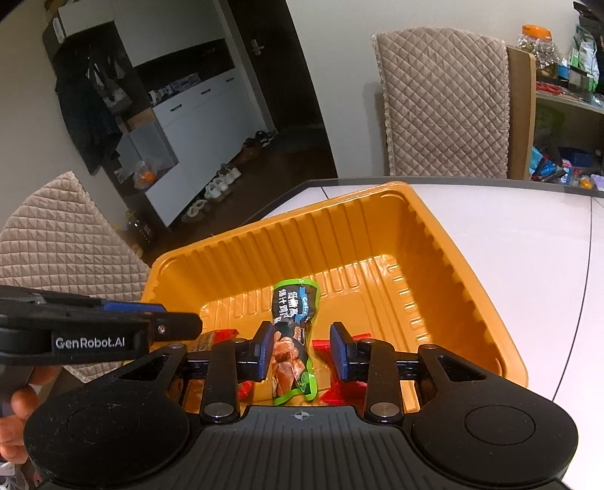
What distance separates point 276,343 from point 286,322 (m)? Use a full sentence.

The segment joining point 276,343 and point 286,322 has a length of 0.022 metres.

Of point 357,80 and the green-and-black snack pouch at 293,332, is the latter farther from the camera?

no

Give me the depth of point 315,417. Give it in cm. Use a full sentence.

Looking through the camera, point 315,417 is about 5.6 centimetres away.

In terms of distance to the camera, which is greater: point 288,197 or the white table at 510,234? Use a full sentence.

Between point 288,197 and the white table at 510,234, the one lying at greater depth is point 288,197.

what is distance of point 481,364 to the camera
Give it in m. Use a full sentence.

The distance from the camera to point 481,364 is 0.138 metres.

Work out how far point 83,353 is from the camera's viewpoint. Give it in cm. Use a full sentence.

Relative to the camera, point 83,353 sits at a depth of 9.0 centimetres.

